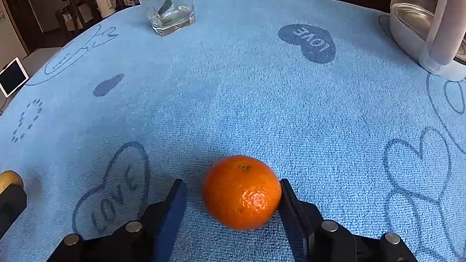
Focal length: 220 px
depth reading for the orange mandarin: 0.094 meters.
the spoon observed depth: 0.231 meters.
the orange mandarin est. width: 0.038 meters.
